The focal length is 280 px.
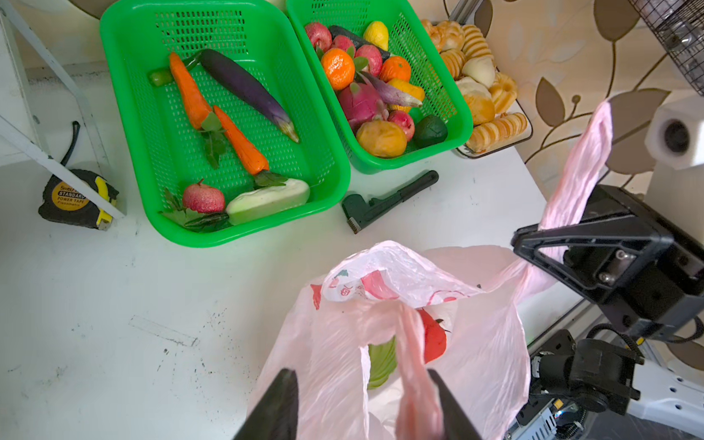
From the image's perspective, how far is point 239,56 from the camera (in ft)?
1.766

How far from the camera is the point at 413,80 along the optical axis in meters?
0.621

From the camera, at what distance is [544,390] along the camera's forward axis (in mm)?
472

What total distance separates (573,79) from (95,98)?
2.968 feet

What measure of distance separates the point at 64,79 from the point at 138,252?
25.6 cm

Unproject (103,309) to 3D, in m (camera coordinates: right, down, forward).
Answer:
(-0.324, 0.109, 0.374)

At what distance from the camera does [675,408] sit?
0.336 m

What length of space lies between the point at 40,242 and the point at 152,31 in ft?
1.060

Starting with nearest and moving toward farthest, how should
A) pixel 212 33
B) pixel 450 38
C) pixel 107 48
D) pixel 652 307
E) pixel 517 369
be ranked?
pixel 652 307 < pixel 517 369 < pixel 107 48 < pixel 212 33 < pixel 450 38

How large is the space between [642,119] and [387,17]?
0.541 metres

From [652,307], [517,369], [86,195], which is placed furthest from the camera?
[86,195]

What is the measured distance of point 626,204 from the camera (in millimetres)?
205

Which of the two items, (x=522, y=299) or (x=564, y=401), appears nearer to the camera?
(x=522, y=299)

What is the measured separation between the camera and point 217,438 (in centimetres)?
36.0

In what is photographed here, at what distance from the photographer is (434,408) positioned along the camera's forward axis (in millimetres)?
74

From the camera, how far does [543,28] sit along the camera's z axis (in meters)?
0.631

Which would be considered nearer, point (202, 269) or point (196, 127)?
point (202, 269)

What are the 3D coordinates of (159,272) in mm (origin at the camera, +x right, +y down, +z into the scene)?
(-270, 70, 404)

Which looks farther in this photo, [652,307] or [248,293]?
[248,293]

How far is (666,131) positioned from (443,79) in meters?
0.438

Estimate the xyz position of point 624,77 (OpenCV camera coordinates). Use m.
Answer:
(0.527, -0.257, 0.534)

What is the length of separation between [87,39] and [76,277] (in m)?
0.346

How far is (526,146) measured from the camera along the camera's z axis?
738 millimetres
